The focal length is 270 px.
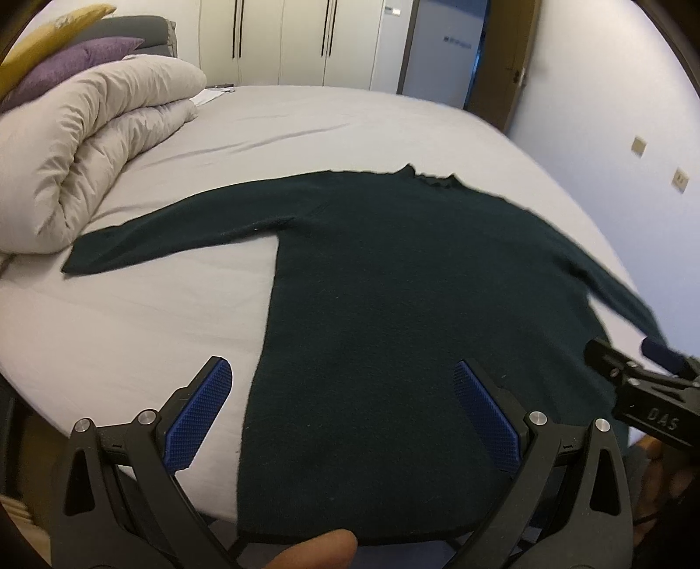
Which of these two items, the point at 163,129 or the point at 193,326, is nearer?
the point at 193,326

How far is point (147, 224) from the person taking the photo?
317 mm

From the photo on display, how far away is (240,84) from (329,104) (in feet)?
5.587

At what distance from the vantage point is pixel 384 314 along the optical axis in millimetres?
270

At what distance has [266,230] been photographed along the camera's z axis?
1.121 feet

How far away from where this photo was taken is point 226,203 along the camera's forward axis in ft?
1.206

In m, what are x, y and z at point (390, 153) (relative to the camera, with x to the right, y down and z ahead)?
(0.110, -0.322, 0.584)

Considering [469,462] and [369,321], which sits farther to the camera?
[369,321]

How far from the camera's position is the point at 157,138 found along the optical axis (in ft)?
1.775

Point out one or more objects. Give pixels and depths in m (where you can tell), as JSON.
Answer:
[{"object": "rolled beige duvet", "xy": [88, 145]}, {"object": "dark green long-sleeved sweater", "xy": [394, 280], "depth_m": 0.304}]

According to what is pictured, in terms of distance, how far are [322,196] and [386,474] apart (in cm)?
37.4

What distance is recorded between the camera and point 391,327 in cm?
26.2

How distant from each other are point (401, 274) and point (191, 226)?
28.7 cm

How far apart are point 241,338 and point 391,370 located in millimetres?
139

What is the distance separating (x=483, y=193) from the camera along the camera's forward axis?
1.626 ft

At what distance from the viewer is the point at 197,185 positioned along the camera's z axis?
1.345 ft

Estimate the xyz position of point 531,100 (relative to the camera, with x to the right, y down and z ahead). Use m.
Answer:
(1.698, -1.708, 1.557)

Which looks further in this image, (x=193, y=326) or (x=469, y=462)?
(x=193, y=326)
